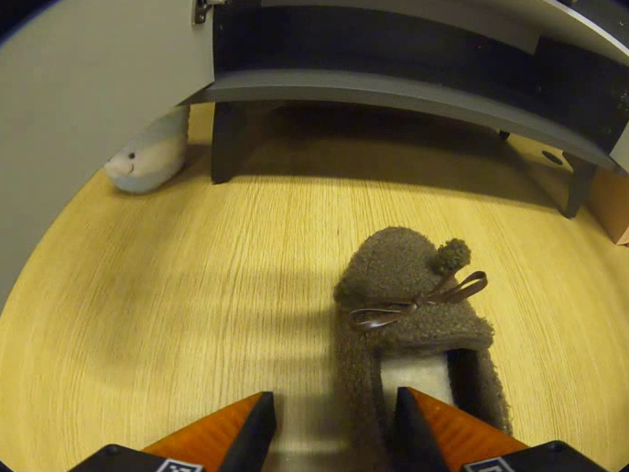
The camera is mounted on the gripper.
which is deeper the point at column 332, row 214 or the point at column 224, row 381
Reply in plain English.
The point at column 332, row 214 sits farther back.
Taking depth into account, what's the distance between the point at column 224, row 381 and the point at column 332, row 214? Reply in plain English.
roughly 16.1 centimetres
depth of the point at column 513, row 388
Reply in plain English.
Its depth is about 13.5 centimetres.
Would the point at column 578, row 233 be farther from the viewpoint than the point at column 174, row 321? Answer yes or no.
yes
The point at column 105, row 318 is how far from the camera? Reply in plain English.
I'd estimate 16.0 centimetres.
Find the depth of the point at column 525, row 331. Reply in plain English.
16.5 centimetres or so.
